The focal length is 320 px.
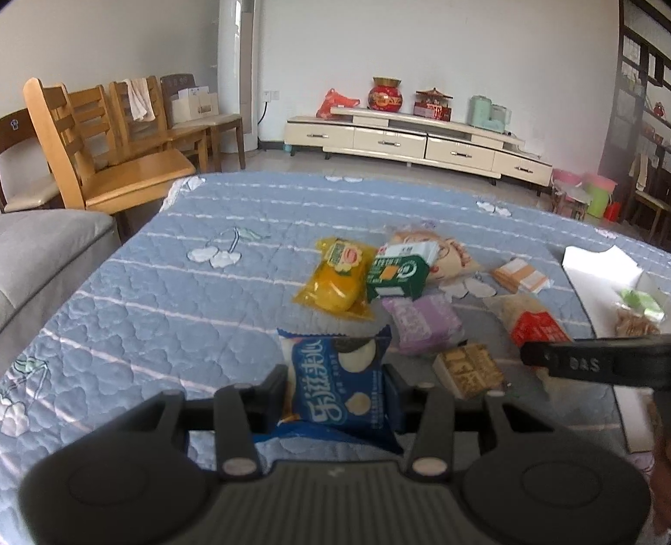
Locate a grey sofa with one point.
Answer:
(30,253)

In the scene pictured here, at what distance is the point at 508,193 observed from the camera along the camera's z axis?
2.39 meters

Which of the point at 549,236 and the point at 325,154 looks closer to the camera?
the point at 549,236

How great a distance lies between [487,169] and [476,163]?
113mm

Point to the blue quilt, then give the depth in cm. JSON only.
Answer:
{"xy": [164, 305], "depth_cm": 29.0}

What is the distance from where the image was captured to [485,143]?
2377mm

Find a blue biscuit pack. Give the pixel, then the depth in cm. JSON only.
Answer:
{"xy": [333, 365], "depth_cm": 12.9}

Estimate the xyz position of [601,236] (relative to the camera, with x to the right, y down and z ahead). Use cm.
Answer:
(57.2, -9.1, 52.5)

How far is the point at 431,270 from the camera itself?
31.6cm

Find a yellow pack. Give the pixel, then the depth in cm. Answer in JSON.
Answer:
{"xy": [338, 279], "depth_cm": 27.7}

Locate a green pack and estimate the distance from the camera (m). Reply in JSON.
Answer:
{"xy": [396, 277], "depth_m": 0.285}

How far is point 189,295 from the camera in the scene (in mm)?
305

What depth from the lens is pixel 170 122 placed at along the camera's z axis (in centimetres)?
194.5

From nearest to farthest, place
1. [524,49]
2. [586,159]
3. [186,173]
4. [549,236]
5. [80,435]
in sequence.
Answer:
[80,435], [549,236], [186,173], [524,49], [586,159]

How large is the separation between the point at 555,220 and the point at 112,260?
2.535 ft

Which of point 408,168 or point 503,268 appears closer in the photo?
point 503,268

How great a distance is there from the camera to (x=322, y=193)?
0.54 meters

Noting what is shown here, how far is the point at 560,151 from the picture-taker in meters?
2.39

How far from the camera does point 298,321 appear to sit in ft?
0.93

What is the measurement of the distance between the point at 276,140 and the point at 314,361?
10.215ft

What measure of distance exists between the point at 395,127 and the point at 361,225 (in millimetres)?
2424

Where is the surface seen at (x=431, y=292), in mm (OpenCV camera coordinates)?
(99, 20, 325)

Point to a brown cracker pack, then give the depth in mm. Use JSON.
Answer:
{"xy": [468, 370], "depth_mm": 222}
